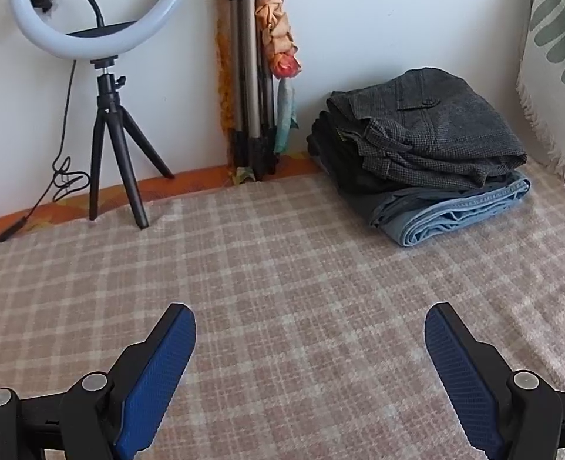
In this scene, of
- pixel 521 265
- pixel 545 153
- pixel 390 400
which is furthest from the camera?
pixel 545 153

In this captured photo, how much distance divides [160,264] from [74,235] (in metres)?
0.158

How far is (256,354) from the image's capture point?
0.976 feet

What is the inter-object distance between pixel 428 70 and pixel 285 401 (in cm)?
49.4

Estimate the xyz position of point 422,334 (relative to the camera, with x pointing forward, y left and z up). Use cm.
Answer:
(29.7, -12.3, -9.5)

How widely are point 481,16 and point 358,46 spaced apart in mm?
269

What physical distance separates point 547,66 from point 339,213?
49.2cm

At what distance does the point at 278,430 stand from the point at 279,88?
41.5 centimetres

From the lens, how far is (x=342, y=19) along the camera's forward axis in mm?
476

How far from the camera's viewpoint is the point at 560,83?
47.0 cm

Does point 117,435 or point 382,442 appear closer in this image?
point 117,435

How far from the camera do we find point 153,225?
0.444 m

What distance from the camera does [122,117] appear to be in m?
0.435

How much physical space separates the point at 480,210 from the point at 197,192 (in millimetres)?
380

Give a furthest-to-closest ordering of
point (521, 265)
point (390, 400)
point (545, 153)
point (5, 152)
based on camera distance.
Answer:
point (545, 153) → point (5, 152) → point (521, 265) → point (390, 400)

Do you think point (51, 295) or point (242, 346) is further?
point (51, 295)

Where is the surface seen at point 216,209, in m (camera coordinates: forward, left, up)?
(0.469, 0.087, 0.027)

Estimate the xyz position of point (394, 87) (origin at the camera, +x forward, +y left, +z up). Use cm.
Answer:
(48.2, -16.2, 20.8)

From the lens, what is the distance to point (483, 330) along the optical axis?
290mm

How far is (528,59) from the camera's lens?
1.672ft

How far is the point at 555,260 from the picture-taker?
34.9 cm

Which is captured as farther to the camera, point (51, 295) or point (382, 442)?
point (51, 295)

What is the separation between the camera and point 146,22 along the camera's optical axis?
37.3cm
